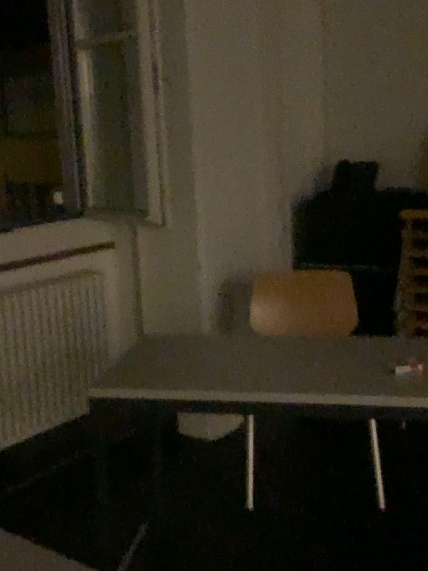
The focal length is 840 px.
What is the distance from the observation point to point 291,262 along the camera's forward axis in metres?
4.26

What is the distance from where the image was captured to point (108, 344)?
3.85 metres

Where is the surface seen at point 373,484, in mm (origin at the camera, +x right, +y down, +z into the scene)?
(582, 727, 3115)

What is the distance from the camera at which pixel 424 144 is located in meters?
4.10

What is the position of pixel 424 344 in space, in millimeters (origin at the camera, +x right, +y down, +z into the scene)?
(683, 190, 2768)

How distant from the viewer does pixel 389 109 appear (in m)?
4.20

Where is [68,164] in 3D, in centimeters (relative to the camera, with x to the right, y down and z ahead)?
(-67, -56, 385)

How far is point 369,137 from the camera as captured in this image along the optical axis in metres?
4.28

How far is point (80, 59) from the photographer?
371 centimetres

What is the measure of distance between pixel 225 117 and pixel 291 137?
1.86ft

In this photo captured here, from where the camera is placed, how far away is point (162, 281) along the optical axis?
3806 millimetres

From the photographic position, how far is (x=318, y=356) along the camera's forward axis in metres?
2.76

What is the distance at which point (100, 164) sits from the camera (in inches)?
148
